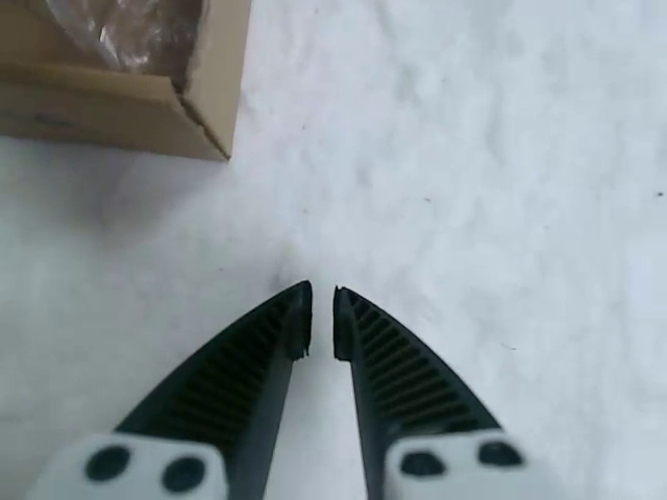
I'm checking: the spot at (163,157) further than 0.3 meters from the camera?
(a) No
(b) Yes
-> (a) No
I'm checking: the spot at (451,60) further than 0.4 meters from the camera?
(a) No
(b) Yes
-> (a) No
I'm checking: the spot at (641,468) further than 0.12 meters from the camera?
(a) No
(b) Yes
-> (b) Yes
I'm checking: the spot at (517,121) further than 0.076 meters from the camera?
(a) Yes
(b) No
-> (a) Yes
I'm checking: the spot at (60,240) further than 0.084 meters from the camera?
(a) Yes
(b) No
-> (a) Yes
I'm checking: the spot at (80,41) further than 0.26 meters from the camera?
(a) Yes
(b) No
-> (b) No
